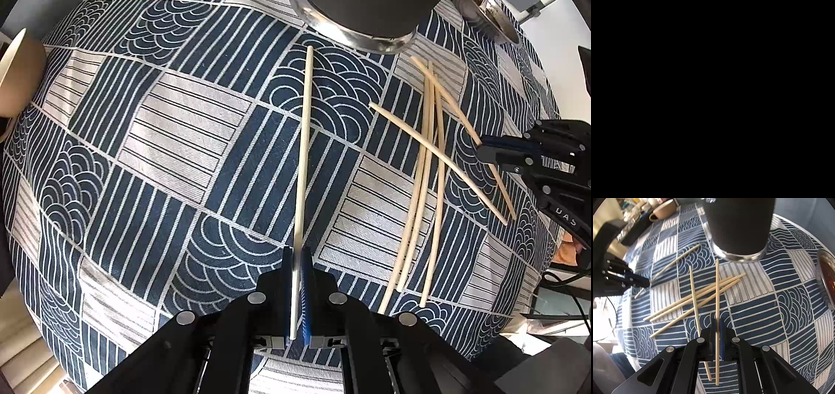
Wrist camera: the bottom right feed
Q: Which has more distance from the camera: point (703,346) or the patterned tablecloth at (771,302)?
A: The patterned tablecloth at (771,302), it's more distant.
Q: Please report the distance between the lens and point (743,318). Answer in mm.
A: Somewhere near 130 mm.
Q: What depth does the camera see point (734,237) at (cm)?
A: Depth: 11.3 cm.
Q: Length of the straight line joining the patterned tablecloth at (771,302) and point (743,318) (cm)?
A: roughly 5.0 cm
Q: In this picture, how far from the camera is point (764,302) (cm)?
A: 12.9 cm from the camera.
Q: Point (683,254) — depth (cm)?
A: I'd say 18.4 cm.
